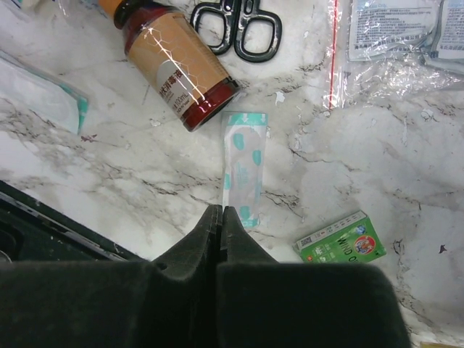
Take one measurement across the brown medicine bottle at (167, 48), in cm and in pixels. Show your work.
True span: about 4.1 cm
Edges: (140, 70), (193, 29)
Apparent span = sqrt((193 - 140)^2 + (70 - 29)^2) = 67 px
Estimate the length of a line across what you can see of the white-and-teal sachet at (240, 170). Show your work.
True span: about 3.0 cm
Edges: (223, 170), (262, 170)
Apparent span = 262 - 223 = 39 px
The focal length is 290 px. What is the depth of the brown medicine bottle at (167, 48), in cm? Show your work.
Depth = focal length * true span / apparent span = 290 * 4.1 / 67 = 17.7 cm
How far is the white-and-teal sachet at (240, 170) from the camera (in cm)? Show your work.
Depth = focal length * true span / apparent span = 290 * 3.0 / 39 = 22.3 cm
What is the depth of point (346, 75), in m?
0.19
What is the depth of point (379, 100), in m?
0.20
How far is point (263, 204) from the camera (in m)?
0.23
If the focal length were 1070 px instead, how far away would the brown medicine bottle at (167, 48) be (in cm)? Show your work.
Depth = focal length * true span / apparent span = 1070 * 4.1 / 67 = 65.5 cm
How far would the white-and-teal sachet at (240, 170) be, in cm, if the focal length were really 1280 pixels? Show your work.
Depth = focal length * true span / apparent span = 1280 * 3.0 / 39 = 98.5 cm
